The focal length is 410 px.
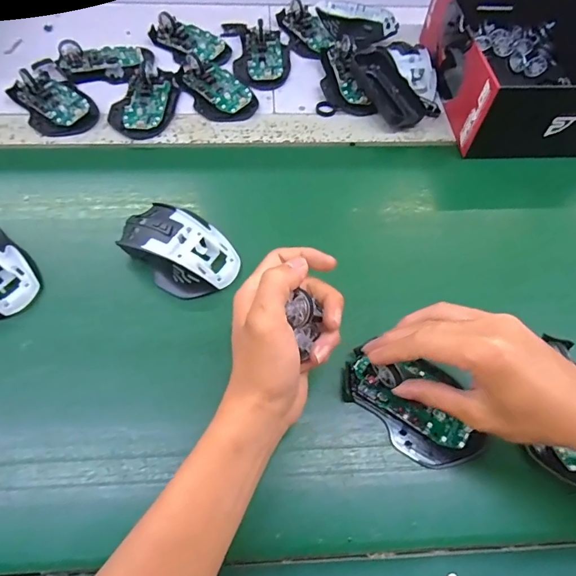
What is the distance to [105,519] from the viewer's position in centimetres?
28.9

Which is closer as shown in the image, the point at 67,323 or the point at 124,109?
the point at 67,323

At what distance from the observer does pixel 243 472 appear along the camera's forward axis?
0.254 metres

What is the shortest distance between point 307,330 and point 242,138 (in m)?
0.292

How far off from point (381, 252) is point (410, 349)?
185mm

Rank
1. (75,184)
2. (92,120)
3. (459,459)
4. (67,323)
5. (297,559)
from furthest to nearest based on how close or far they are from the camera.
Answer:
(92,120)
(75,184)
(67,323)
(459,459)
(297,559)

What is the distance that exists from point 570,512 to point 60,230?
499 mm

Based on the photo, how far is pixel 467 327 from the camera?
0.264 meters

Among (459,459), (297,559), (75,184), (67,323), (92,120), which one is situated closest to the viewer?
(297,559)

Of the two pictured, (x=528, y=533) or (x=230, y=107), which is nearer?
(x=528, y=533)

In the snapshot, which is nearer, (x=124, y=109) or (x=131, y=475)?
(x=131, y=475)

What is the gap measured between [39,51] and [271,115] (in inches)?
13.08

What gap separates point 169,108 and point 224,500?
43.7 centimetres

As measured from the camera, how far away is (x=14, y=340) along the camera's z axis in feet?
1.145

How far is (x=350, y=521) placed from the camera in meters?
0.298

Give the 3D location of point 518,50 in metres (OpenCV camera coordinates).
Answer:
(0.313, -0.323, 0.562)

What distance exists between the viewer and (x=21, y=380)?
0.333 m

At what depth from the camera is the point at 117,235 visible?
40.1cm

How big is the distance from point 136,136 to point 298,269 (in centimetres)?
32.4

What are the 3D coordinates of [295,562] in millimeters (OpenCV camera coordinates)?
(5, 189, 284)

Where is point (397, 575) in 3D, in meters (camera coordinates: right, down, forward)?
(0.075, 0.197, 0.283)

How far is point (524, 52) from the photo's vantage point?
22.05 inches

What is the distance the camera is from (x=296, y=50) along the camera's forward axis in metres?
0.568
